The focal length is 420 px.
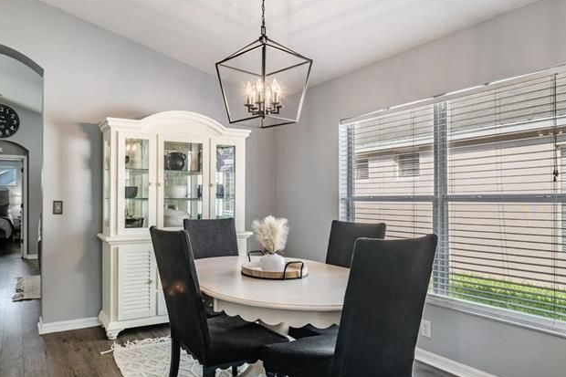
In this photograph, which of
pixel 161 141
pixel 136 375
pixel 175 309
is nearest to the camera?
pixel 175 309

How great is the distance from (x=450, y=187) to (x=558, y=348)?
3.65 ft

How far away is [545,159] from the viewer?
270cm

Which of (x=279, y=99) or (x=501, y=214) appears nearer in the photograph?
(x=279, y=99)

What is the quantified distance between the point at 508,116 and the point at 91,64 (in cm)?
333

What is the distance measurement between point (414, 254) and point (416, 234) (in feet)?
5.47

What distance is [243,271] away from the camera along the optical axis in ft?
7.74

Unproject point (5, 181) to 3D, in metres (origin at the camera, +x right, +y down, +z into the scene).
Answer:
(-6.22, -0.16, 8.40)

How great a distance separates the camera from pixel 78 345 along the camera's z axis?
3.15 meters

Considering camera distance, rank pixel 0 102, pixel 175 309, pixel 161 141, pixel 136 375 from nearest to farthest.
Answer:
pixel 175 309, pixel 136 375, pixel 161 141, pixel 0 102

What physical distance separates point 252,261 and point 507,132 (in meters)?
1.78

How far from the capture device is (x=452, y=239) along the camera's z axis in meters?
3.16

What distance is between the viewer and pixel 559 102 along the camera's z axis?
8.66ft

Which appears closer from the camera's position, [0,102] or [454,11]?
[454,11]

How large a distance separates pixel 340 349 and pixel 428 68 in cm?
229

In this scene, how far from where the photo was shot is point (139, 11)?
3.30m

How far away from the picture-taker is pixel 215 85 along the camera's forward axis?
4.39 m

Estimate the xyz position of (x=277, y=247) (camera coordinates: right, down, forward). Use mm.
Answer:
(-49, 336, 2376)

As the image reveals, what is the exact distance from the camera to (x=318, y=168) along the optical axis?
164 inches

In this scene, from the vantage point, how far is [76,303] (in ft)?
11.6

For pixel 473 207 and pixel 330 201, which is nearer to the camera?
pixel 473 207

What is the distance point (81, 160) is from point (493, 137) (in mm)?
3231

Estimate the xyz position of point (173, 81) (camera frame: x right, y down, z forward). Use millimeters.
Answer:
(-1126, -1090, 4106)
